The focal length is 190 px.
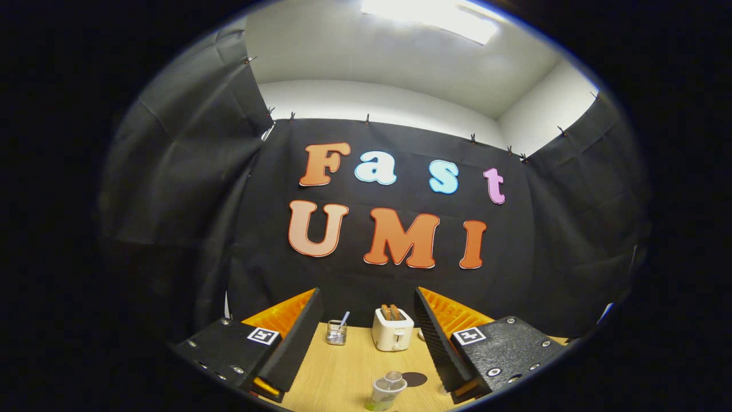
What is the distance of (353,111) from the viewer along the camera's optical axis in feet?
5.192

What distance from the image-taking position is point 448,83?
5.302 feet

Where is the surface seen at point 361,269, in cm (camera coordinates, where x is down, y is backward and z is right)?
(28.3, -78.4, -4.1)

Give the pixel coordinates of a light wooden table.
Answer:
(343,372)

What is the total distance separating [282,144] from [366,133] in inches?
20.90

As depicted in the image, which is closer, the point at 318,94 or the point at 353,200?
the point at 353,200

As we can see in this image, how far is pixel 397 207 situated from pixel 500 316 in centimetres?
98.9

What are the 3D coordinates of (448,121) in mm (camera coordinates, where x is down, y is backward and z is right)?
(-1167, -1718, 861)

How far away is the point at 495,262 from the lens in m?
0.840

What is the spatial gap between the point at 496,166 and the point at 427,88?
1608mm

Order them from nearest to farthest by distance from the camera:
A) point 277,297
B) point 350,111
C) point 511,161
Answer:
point 277,297 → point 511,161 → point 350,111

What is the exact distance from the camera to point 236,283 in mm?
689

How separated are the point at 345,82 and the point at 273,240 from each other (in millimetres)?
2251

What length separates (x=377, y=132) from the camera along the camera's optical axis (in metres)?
1.072

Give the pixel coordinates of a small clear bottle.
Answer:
[386,392]

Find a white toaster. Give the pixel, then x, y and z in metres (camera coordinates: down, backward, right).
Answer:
[392,331], at (0.425, -0.477, 0.068)

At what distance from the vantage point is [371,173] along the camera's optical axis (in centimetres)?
94.2

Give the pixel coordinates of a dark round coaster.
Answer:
[414, 379]

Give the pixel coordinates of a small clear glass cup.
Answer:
(336, 333)

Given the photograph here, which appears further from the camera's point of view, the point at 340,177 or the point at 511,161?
the point at 511,161

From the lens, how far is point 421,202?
2.941 feet

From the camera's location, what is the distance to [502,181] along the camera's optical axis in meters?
1.017
